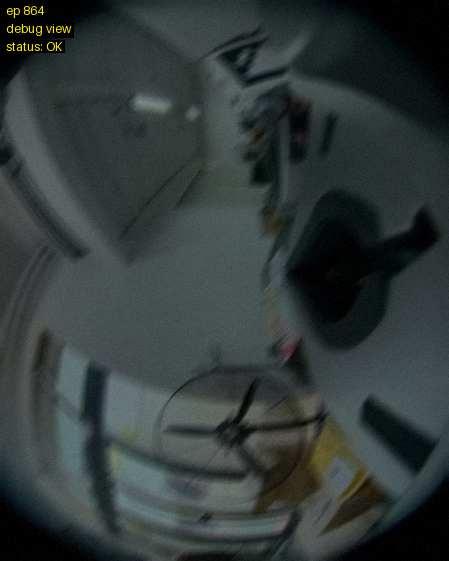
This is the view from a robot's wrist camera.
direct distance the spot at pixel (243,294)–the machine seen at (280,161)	110.3 centimeters
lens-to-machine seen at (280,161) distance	10.1 centimeters
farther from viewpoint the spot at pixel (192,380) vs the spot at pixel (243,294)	the spot at pixel (243,294)
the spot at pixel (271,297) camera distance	68.6 centimeters
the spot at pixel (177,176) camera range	286.3 centimeters
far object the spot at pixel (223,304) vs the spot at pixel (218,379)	the spot at pixel (223,304)
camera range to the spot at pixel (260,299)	113.4 centimeters
